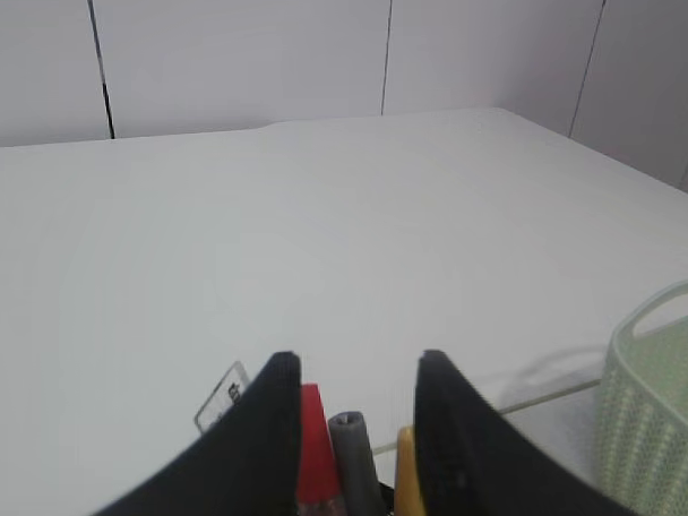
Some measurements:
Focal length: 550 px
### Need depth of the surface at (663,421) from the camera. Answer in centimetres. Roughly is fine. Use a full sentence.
Along the camera's viewing axis, the surface at (663,421) is 23 centimetres out.

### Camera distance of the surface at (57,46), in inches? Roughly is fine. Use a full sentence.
The surface at (57,46) appears at a camera distance of 26 inches.

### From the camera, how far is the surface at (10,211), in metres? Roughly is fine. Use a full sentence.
The estimated depth of the surface at (10,211) from the camera is 0.55 metres.

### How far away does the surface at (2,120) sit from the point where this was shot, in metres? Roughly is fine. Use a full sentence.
The range from the camera to the surface at (2,120) is 0.70 metres.

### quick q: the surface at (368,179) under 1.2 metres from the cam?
yes

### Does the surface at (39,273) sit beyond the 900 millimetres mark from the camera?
no

